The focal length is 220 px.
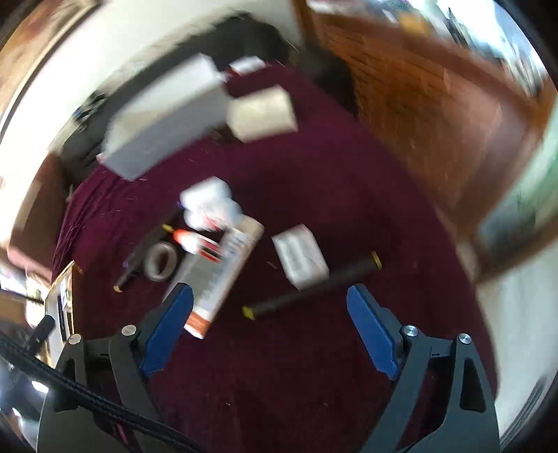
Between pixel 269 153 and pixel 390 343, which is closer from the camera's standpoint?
pixel 390 343

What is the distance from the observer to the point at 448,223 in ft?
2.27

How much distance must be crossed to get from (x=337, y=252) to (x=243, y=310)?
118 mm

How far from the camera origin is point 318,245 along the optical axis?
8.92 inches

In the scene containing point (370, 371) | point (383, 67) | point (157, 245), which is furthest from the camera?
point (383, 67)

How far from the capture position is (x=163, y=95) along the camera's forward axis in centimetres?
39.9

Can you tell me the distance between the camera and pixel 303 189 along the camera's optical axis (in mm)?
262

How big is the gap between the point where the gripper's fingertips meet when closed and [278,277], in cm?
9.7

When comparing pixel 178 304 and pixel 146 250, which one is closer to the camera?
pixel 178 304

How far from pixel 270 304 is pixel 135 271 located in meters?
0.21

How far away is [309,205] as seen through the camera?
9.86 inches

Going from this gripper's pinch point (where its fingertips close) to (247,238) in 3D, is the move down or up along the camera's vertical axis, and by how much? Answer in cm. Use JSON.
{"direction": "up", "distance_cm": 2.7}

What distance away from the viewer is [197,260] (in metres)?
0.20

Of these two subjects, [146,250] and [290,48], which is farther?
[290,48]

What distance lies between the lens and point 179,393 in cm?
19.1

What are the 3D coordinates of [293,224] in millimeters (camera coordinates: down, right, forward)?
(-5, 29, 246)

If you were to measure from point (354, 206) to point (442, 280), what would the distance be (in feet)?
0.43

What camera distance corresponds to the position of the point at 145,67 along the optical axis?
907 millimetres

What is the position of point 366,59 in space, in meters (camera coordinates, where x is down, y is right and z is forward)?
(-0.724, 0.417, 0.628)

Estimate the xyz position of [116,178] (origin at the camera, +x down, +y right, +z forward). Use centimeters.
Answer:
(-12.7, -38.3, 43.4)

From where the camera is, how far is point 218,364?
200mm

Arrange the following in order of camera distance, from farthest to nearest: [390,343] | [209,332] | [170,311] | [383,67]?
[383,67], [209,332], [170,311], [390,343]

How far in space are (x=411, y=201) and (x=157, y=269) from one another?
0.33 meters

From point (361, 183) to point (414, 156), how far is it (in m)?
0.76

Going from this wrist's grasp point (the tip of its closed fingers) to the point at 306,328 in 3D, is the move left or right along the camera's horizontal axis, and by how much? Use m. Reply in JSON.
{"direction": "right", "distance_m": 0.036}

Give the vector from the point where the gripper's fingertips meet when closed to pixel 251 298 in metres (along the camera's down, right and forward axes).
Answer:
(0.038, -0.020, 0.094)

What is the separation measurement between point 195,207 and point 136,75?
1.35 metres
